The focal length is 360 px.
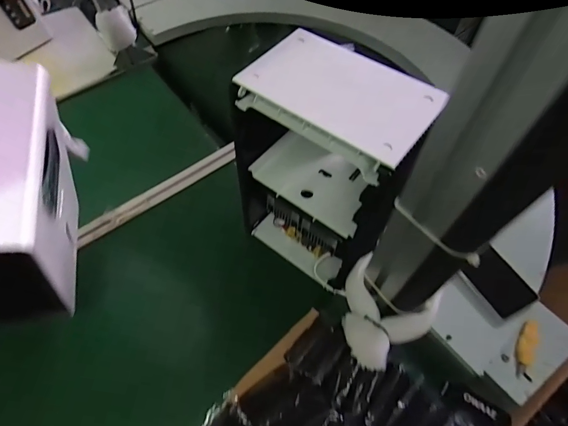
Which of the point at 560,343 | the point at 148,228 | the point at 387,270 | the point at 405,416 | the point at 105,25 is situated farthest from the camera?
the point at 105,25

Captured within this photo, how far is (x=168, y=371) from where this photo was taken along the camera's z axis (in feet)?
2.058

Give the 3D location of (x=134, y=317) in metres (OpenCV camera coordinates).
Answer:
(-0.280, 0.195, 0.643)

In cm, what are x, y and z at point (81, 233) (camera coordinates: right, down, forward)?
(-39.4, 3.9, 66.3)

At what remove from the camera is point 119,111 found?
0.953 m

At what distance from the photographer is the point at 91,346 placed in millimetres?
603

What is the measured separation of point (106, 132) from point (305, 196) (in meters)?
0.710

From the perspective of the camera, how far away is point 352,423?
46.3 cm

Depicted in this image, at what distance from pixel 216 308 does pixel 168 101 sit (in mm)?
631

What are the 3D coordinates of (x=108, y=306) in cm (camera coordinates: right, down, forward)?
(-32.4, 17.2, 63.4)

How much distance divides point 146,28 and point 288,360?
3.159 feet

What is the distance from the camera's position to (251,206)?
67.4cm

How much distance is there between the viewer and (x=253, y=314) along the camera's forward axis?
0.658 meters

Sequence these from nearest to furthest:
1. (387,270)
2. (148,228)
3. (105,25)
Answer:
(387,270)
(148,228)
(105,25)

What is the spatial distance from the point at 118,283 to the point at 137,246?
0.079m

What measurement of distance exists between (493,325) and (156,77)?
962 mm

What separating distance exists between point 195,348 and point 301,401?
256 millimetres

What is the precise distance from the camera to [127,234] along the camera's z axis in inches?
26.84

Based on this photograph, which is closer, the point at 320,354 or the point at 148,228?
the point at 320,354

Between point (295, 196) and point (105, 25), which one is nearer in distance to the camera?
point (295, 196)

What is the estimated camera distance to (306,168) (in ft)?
1.752

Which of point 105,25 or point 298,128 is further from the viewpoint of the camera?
point 105,25

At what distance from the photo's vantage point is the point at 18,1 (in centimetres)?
89.7
